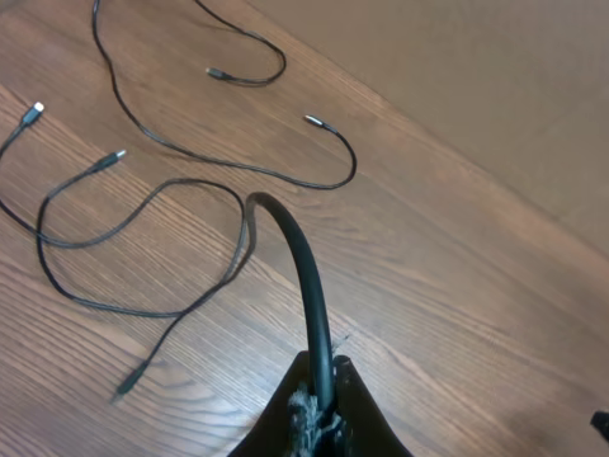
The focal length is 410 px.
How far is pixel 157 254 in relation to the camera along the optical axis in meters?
0.508

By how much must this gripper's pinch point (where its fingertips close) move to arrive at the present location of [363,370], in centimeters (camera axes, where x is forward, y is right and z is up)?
(42.3, 7.0, -14.5)

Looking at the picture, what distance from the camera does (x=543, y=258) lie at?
26.44 inches

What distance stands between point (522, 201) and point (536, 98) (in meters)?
0.199

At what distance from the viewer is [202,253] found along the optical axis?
1.717 feet

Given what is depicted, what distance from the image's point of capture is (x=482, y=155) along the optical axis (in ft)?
2.284

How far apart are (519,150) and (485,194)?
90 mm

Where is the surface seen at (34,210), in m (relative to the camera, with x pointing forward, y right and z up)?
(0.493, -0.312, 0.021)

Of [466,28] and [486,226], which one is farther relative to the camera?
[486,226]

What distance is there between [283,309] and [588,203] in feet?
1.759

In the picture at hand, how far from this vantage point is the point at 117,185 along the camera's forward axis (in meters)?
0.529

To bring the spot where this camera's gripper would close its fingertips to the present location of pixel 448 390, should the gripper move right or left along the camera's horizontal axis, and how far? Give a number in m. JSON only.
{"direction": "right", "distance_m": 0.187}

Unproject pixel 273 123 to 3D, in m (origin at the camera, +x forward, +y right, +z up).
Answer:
(0.631, -0.046, 0.159)

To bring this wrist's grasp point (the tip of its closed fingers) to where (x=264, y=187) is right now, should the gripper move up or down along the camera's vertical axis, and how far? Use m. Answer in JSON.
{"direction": "up", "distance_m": 0.092}

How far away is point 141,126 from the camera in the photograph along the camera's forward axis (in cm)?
57.0

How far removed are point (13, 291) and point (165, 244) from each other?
0.527 feet

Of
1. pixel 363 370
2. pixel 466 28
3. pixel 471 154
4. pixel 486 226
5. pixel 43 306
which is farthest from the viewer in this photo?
pixel 471 154

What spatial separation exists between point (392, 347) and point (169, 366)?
0.277 m

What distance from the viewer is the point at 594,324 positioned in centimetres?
64.5

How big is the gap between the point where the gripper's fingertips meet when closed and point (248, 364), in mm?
416

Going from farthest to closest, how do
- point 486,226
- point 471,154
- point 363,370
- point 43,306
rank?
point 471,154 → point 486,226 → point 363,370 → point 43,306

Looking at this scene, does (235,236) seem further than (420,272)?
No

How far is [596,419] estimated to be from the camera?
0.394m

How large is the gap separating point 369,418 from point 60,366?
0.472 metres

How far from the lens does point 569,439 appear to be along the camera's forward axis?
0.554m

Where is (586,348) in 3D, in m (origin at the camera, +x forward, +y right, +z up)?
(0.623, 0.448, -0.190)

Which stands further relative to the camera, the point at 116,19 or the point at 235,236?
the point at 116,19
